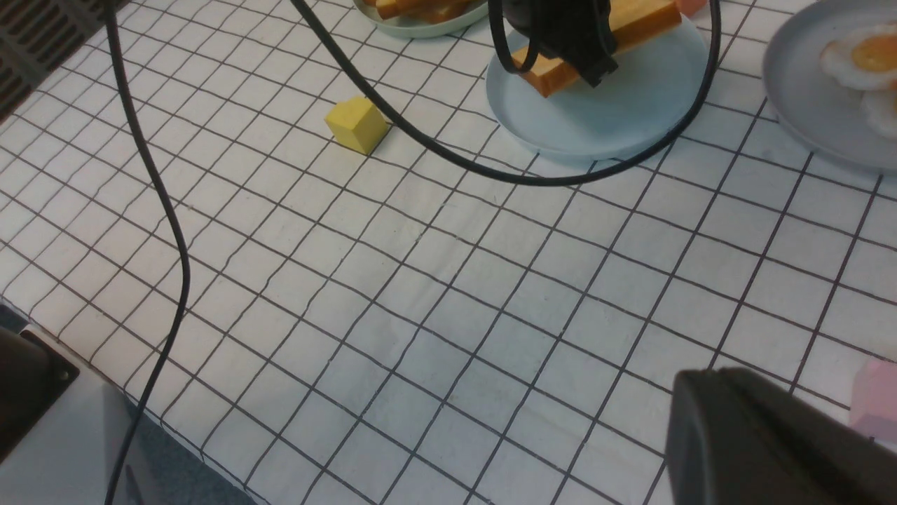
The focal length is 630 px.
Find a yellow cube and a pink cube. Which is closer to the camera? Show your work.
Yellow cube: at (356, 123), depth ≈ 55.9 cm
Pink cube: at (873, 402), depth ≈ 35.2 cm
Comparison: 35.2 < 55.9
Answer: pink cube
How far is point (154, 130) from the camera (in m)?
0.672
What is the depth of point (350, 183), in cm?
57.2
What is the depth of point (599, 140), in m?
0.526
